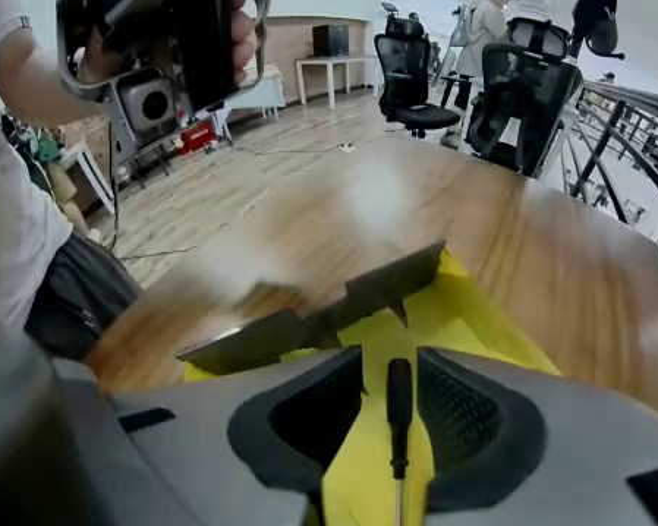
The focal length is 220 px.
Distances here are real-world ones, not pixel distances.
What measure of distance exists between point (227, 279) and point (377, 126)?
2.836 m

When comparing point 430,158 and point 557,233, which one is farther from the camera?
point 430,158

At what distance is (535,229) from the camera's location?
0.628 feet

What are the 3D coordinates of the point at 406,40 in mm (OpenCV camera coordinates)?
(477, -1665, 1121)

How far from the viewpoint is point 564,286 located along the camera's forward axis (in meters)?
0.145

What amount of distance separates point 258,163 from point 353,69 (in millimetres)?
3284

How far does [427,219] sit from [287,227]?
15.7 centimetres

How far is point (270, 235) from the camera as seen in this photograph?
248 millimetres

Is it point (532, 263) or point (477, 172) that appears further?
point (477, 172)

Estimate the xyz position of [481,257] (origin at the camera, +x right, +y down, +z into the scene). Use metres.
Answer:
(0.149, -0.003, 0.186)

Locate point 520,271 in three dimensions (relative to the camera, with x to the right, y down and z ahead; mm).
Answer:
(185, 13, 167)

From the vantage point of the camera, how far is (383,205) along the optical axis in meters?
0.251

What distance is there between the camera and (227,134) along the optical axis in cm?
236.7

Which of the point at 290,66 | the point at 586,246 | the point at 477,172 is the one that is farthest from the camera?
the point at 290,66

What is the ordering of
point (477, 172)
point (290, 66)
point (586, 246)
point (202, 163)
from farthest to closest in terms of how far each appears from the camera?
point (290, 66) → point (202, 163) → point (477, 172) → point (586, 246)

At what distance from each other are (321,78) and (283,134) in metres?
1.784

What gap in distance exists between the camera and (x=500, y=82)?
28.84 inches

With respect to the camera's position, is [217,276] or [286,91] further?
[286,91]

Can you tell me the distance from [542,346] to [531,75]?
1.372 m

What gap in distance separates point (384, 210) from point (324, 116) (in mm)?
3168

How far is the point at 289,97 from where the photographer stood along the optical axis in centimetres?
305.7

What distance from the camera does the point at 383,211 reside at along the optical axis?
24.4 cm

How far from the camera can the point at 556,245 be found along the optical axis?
0.567ft
